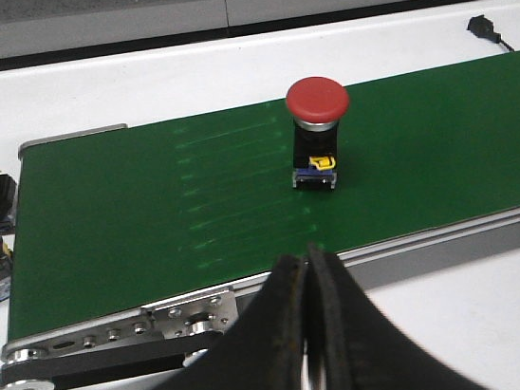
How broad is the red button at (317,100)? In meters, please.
0.035 m.
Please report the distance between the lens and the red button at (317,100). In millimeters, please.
266 mm.
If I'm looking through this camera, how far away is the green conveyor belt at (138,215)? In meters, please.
0.314 m.
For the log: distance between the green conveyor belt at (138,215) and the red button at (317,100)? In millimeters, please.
146 mm.
